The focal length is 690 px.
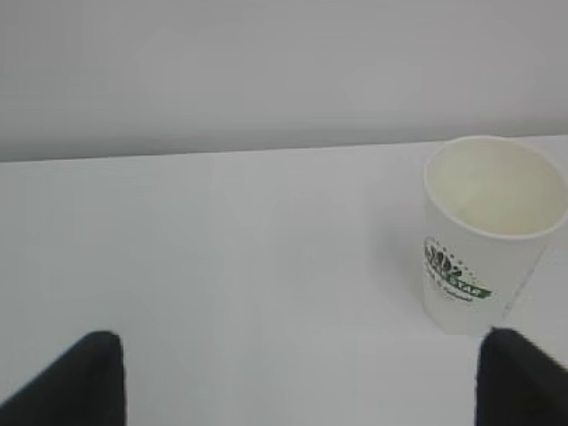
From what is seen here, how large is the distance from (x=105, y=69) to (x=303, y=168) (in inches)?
7.23

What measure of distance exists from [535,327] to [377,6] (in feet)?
0.873

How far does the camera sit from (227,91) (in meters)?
0.592

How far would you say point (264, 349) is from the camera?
46.5 centimetres

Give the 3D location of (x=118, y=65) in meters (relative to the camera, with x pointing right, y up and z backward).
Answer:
(-0.136, 0.122, -0.567)

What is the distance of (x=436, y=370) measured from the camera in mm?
453

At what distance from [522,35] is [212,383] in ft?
1.210

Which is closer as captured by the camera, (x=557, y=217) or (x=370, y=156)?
(x=557, y=217)

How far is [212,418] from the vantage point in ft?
1.412

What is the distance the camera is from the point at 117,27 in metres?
0.541

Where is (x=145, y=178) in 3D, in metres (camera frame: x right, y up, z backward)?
(-0.118, 0.029, -0.586)

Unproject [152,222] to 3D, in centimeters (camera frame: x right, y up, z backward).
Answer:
(-10.5, -0.7, -55.0)

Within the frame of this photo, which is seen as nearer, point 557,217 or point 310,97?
point 557,217

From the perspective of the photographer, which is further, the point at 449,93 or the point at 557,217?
the point at 449,93

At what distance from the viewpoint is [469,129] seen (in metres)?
0.636

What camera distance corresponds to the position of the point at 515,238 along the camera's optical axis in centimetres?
37.3

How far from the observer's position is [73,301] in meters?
0.495

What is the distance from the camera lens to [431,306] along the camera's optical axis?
470 mm

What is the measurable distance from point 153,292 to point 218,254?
0.057m

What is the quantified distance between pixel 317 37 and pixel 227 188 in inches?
5.67

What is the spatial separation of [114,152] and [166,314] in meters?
0.211
